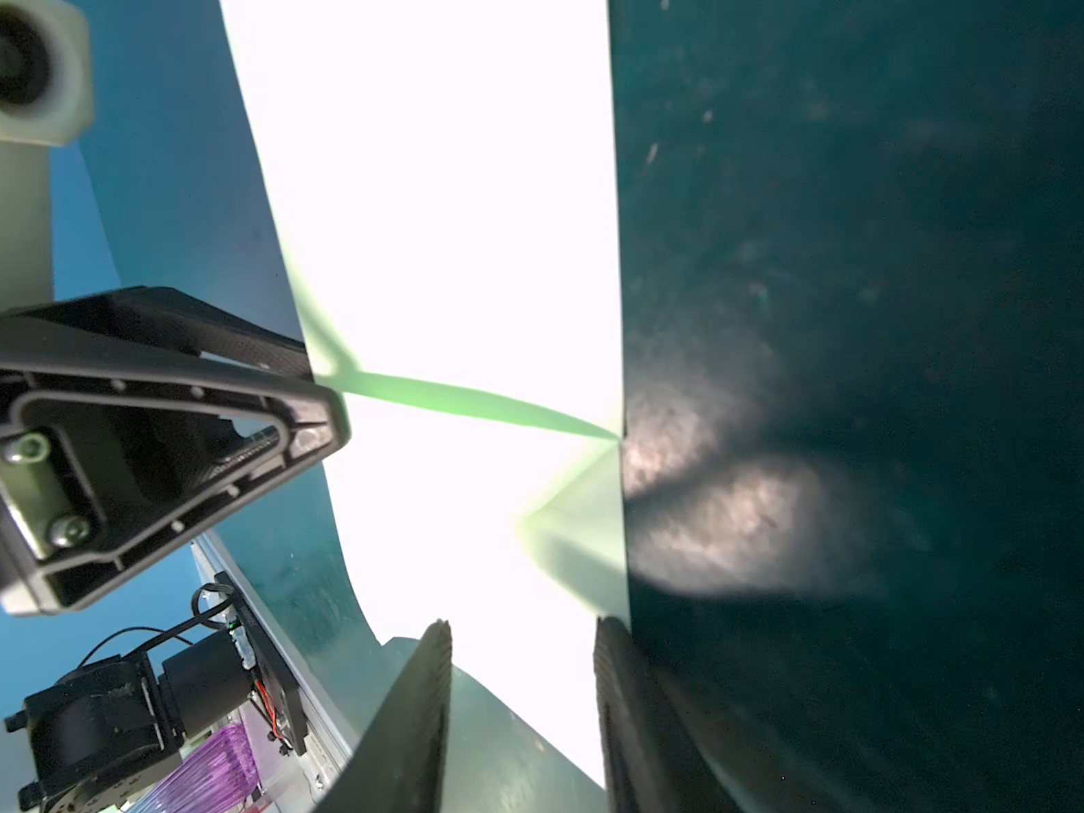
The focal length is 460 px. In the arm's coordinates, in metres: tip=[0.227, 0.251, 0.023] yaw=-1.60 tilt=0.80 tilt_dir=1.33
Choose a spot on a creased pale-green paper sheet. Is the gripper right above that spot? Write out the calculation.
Creased pale-green paper sheet: pixel (430, 118)
Going straight down, the gripper lands at: (560, 607)
Offset right in the image ≈ -0.028 m
Offset up in the image ≈ 0.094 m
Image right, in the arm's axes = (cos(yaw), sin(yaw)) = (cos(-1.60), sin(-1.60)) = (-0.029, -1.000)
Image up, in the arm's axes = (-sin(yaw), cos(yaw)) = (1.000, -0.029)
Move = offset right × image right + offset up × image up = -0.028 × (-0.029, -1.000) + 0.094 × (1.000, -0.029) = (0.095, 0.025) m
New position = tip + move = (0.227, 0.251) + (0.095, 0.025) = (0.322, 0.276) m
Length of the move = √(0.095² + 0.025²) = 0.098 m
Lined up (within 0.02 m)? 0.098 ≥ 0.02, so no
